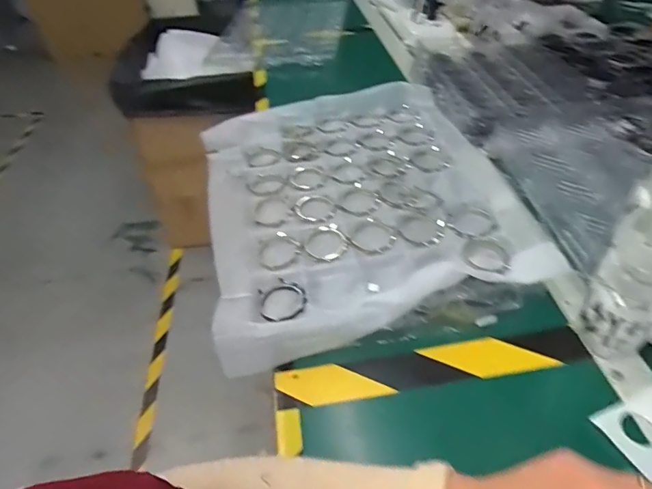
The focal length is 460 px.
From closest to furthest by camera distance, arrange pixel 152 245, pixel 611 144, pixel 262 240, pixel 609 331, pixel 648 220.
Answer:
pixel 648 220
pixel 609 331
pixel 262 240
pixel 611 144
pixel 152 245

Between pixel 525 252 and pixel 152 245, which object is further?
pixel 152 245

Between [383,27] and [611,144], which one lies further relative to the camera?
[383,27]

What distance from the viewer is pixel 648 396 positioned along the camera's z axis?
400mm

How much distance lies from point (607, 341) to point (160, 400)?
1.148 m

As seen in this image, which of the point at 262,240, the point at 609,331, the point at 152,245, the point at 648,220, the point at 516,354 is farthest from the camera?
the point at 152,245

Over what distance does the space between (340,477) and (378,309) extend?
0.180 m

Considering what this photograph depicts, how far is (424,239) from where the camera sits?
52.7cm

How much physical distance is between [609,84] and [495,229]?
1.383ft

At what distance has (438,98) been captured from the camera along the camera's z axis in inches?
30.66

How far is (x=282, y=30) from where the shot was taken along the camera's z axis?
131.8cm

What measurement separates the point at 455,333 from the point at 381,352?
78mm

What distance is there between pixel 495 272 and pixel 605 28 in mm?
790

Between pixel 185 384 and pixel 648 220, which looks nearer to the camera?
pixel 648 220

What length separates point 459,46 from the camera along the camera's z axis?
3.025 ft

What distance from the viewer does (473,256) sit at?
490mm

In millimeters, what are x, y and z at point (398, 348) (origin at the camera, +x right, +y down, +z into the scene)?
(73, 104, 456)

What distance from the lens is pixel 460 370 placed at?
1.448 ft

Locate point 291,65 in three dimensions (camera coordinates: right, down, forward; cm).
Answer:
(-8.3, -42.9, 109.3)

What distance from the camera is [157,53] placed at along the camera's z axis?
1.674 m

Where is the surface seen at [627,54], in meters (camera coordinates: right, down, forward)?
(0.555, -0.351, 0.843)

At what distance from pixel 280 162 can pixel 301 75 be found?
541 millimetres

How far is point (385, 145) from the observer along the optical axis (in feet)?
2.227
